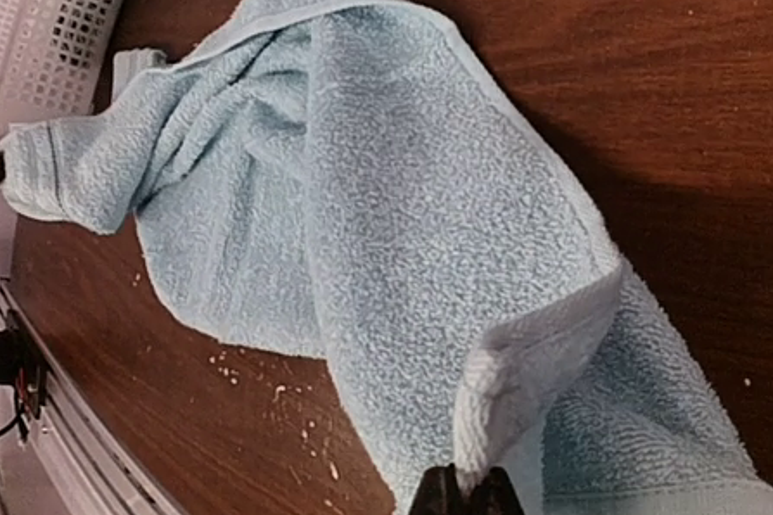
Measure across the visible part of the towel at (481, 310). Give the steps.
True size ≈ 9.6 cm
Edge pixels: (366, 450), (581, 190)
Size in pixels = √((581 − 366)² + (450 − 190)²) = 337 px
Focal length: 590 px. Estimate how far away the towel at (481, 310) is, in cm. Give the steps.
Distance = focal length × true size ÷ size in pixels = 590 × 9.6 ÷ 337 = 16.8 cm
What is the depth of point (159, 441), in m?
0.308
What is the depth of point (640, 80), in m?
0.171
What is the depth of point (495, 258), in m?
0.163
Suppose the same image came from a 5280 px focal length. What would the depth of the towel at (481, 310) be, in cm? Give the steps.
Distance = focal length × true size ÷ size in pixels = 5280 × 9.6 ÷ 337 = 150.4 cm
